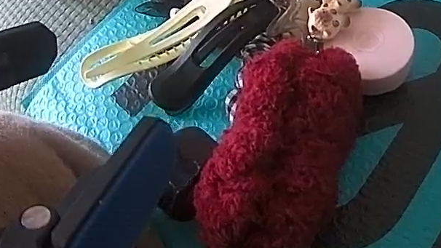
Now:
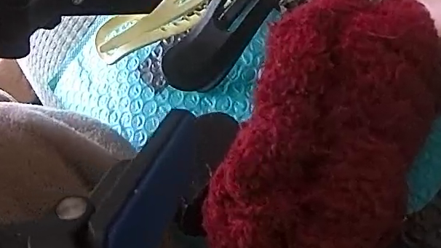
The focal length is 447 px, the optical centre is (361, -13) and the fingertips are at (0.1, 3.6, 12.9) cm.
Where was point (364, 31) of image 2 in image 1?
[313, 69]
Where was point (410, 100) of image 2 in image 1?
[344, 117]
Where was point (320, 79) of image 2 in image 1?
[284, 99]
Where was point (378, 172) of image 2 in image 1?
[323, 162]
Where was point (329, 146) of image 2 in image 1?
[291, 144]
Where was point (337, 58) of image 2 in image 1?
[295, 86]
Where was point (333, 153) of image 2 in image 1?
[293, 149]
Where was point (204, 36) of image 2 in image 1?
[184, 68]
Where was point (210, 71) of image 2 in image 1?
[187, 97]
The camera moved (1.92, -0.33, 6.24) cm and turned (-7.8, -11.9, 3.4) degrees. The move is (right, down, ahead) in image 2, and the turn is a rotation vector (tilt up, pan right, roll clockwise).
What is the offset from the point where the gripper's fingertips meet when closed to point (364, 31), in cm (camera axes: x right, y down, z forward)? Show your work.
Match in image 1: (313, 69)
Lens distortion: small
With the camera's turn undone = (313, 69) rotated by (7.8, 11.9, -3.4) degrees = (409, 7)
Parallax in x = 409 - 364 = 45 px
Pixels from centre = 409 - 361 = 48 px
Depth = (focal length * move right - pixels from centre * move ahead) / parallax = (447 * 1.92 - 48 * 6.24) / 45 = (858.24 - 299.52) / 45 = 558.72 / 45 = 12.4 cm
Right of the camera = (x - centre x) * depth / focal length = (364 - 361) * 12.4 / 447 = 0.1 cm
Down from the camera = (y - centre y) * depth / focal length = (31 - (-13)) * 12.4 / 447 = 1.2 cm
Offset = (right, down, depth) - fingertips = (0.1, 1.2, 12.4) - (0.1, 3.6, 12.9) = (0.0, -2.4, -0.5) cm
Between the fingers? no
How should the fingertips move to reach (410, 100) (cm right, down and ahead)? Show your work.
Match in image 1: (344, 117)
Lens distortion: small
With the camera's turn undone = (344, 117) rotated by (7.8, 11.9, -3.4) degrees = (443, 52)
Parallax in y = 52 - 100 = -48 px
Pixels from centre = 52 - (-13) = 65 px
Depth = (focal length * move down - pixels from centre * move ahead) / parallax = (447 * (-0.33) - 65 * 6.24) / (-48) = (-147.51 - 405.6) / (-48) = -553.11 / (-48) = 11.5 cm
Right of the camera = (x - centre x) * depth / focal length = (410 - 361) * 11.5 / 447 = 1.3 cm
Down from the camera = (y - centre y) * depth / focal length = (100 - (-13)) * 11.5 / 447 = 2.9 cm
Offset = (right, down, depth) - fingertips = (1.3, 2.9, 11.5) - (0.1, 3.6, 12.9) = (1.2, -0.7, -1.4) cm
Between the fingers? maybe
